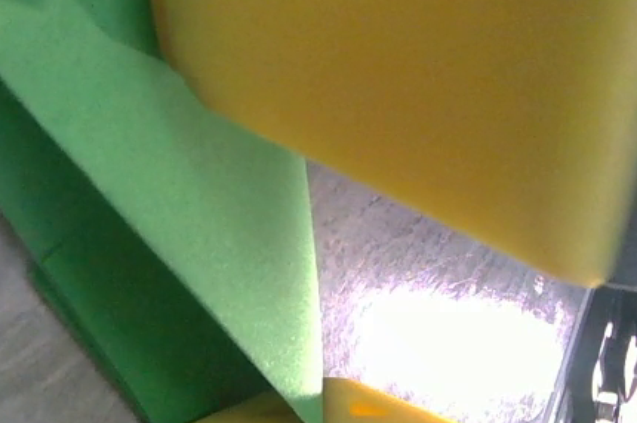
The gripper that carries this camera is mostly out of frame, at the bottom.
- Is the green paper located at (37,68) less than 160 millimeters away from the gripper tips or not? Answer yes or no.
- Yes
